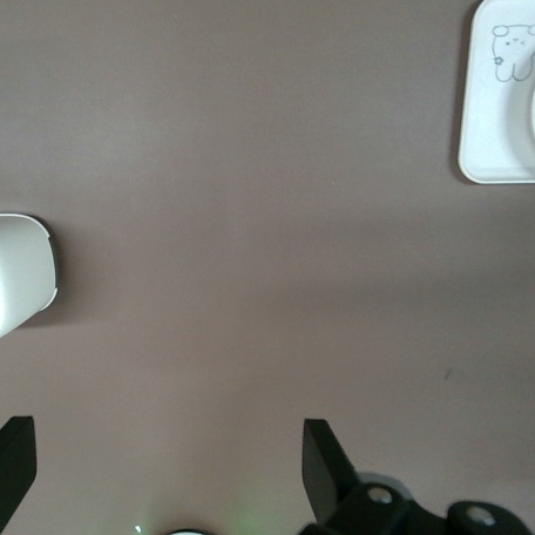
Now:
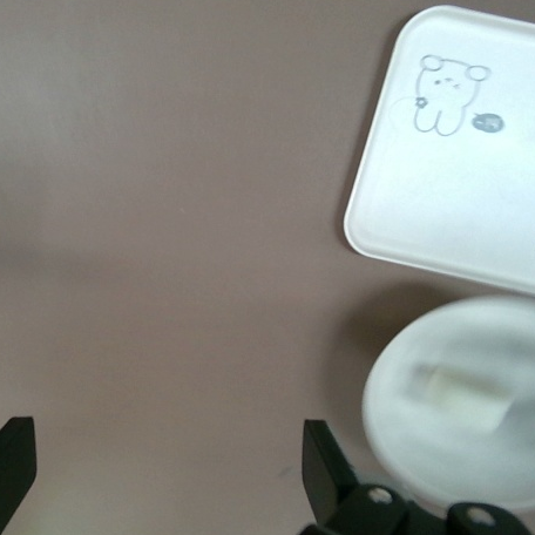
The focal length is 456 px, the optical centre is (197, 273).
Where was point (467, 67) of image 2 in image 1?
[528, 27]
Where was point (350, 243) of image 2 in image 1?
[467, 177]
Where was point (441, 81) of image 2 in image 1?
[510, 42]
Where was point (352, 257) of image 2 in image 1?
[471, 187]
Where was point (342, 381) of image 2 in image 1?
[481, 288]
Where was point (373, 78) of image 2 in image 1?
[458, 52]
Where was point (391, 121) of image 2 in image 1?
[478, 80]
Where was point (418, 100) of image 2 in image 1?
[495, 59]
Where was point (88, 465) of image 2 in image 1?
[290, 408]
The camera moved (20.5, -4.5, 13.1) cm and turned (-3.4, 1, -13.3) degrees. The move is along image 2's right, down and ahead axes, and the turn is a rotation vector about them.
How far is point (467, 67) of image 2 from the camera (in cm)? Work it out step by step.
Same point in image 1: (528, 27)
Lens distortion: small
Corrected for the turn = (528, 27) rotated by (3.4, -1, 13.3) degrees = (577, 79)
Shift in x = 577 - 467 = 110 px
Pixels from centre = 577 - 197 = 380 px
Depth = (focal length * move right - pixels from centre * move ahead) / shift = (456 * 20.5 - 380 * 13.1) / 110 = (9348 - 4978) / 110 = 4370 / 110 = 39.7 cm
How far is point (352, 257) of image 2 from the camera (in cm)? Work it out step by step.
Same point in image 1: (471, 187)
Lens distortion: small
Corrected for the turn = (471, 187) rotated by (3.4, -1, 13.3) degrees = (478, 225)
Shift in x = 478 - 352 = 126 px
Pixels from centre = 478 - 197 = 281 px
Depth = (focal length * move right - pixels from centre * move ahead) / shift = (456 * 20.5 - 281 * 13.1) / 126 = (9348 - 3681.1) / 126 = 5666.9 / 126 = 45.0 cm
